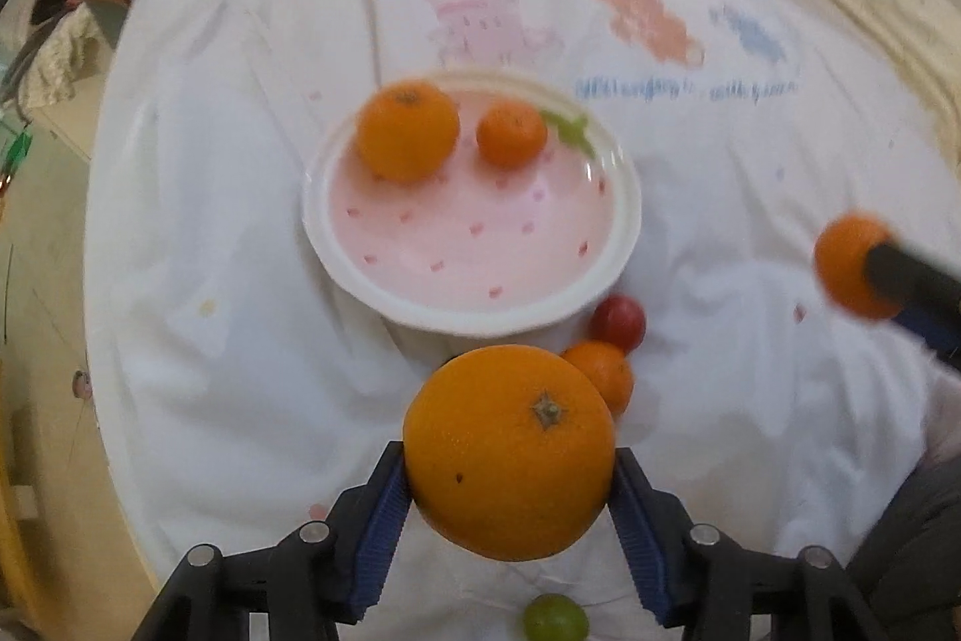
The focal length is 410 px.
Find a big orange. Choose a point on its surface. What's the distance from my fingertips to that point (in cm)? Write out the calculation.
Where the fingertips would meet: at (507, 457), depth ≈ 13.1 cm
Big orange: at (507, 435), depth ≈ 9.4 cm
Forward = object depth − fingertip depth = 9.4 − 13.1 = -3.7 cm
Right of the fingertips ≈ 0.0 cm
Down from the fingertips ≈ -1.5 cm
Distance = √(forward² + right² + down²) = √((-3.7)² + 0.0² + (-1.5)²) = 4.0 cm
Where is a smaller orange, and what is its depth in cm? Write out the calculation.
Position in the image: (604, 363)
Edge pixels: (581, 341), (630, 397)
Size in the image = √((630 − 581)² + (397 − 341)²) = 74 px
Real size ≈ 3.9 cm
Distance = focal length × real size ÷ size in the image = 410 × 3.9 ÷ 74 = 21.6 cm
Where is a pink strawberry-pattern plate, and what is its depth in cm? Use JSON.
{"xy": [481, 249], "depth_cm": 23.9}
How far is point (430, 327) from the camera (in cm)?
19.5
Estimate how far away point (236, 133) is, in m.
0.218
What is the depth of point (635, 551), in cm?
8.3
